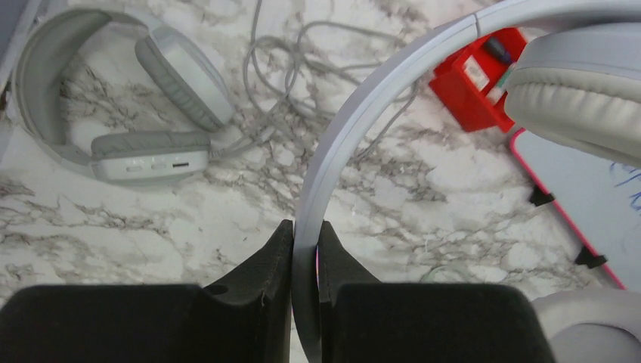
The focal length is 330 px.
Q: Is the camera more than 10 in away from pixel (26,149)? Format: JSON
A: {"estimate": true}
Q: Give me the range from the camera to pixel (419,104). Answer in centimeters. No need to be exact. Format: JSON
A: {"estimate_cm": 49}
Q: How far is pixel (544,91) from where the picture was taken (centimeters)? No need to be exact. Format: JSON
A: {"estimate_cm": 11}
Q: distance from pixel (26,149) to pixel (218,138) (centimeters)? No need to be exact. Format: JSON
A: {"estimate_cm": 20}
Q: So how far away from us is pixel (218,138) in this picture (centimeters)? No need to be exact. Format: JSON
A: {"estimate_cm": 41}
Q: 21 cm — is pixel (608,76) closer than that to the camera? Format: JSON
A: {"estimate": true}
